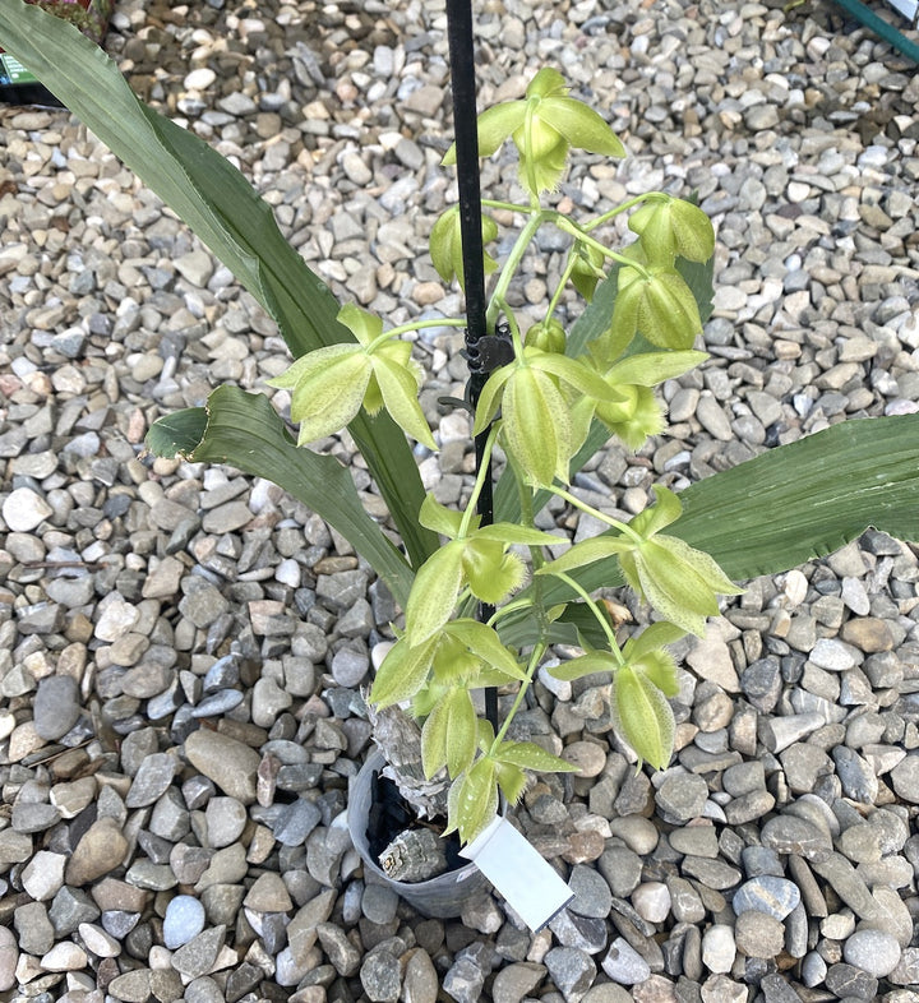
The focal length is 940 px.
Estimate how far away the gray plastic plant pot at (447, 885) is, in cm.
102.1
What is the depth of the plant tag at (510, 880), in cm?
79.7
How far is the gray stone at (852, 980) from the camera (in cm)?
101.2
